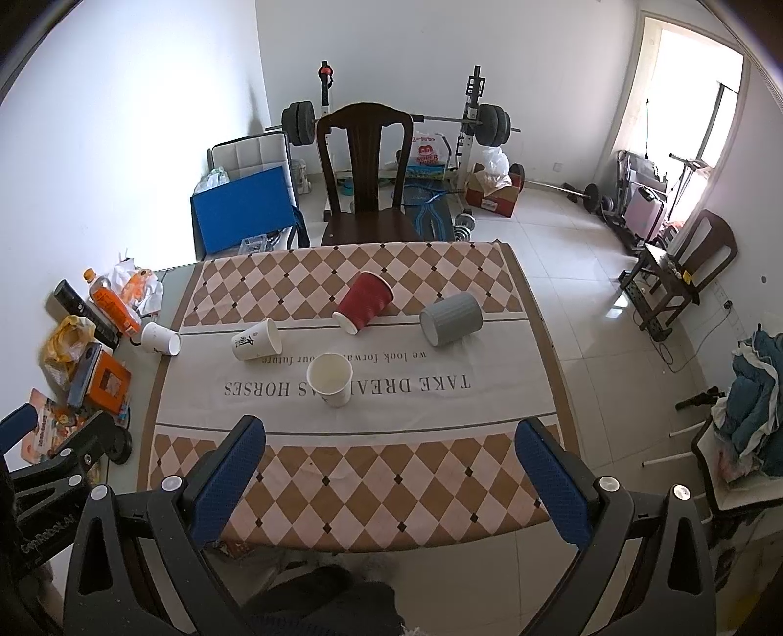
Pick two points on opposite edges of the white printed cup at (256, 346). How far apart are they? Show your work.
Physical span ≈ 6.2 cm
Opposite edges: (253, 325), (259, 358)
Span in pixels = √((259 − 253)² + (358 − 325)²) = 34 px
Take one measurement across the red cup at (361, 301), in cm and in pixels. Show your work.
Physical span ≈ 7.4 cm
Opposite edges: (349, 289), (375, 317)
Span in pixels = √((375 − 349)² + (317 − 289)²) = 38 px
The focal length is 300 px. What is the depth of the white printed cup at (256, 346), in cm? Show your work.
Depth = focal length × physical span ÷ span in pixels = 300 × 6.2 ÷ 34 = 54.7 cm
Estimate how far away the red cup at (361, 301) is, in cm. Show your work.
Depth = focal length × physical span ÷ span in pixels = 300 × 7.4 ÷ 38 = 58.4 cm
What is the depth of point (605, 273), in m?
1.771
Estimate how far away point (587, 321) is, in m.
1.513
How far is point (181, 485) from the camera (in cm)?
6.5
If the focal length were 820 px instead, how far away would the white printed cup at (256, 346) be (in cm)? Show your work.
Depth = focal length × physical span ÷ span in pixels = 820 × 6.2 ÷ 34 = 149.5 cm
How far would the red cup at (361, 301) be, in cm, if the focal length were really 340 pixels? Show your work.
Depth = focal length × physical span ÷ span in pixels = 340 × 7.4 ÷ 38 = 66.2 cm
